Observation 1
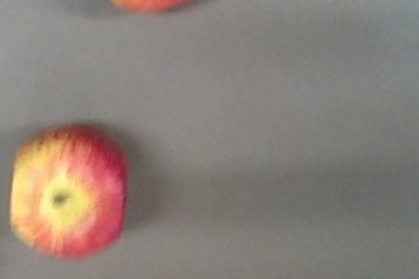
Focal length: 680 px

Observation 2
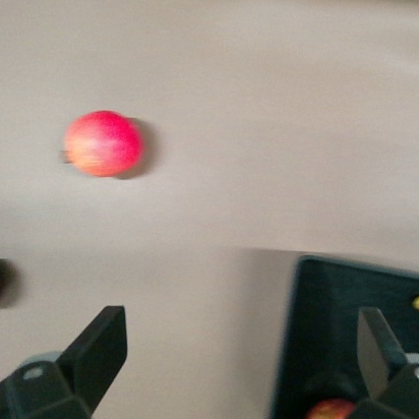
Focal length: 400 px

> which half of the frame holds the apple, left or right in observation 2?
left
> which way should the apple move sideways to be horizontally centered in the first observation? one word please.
right
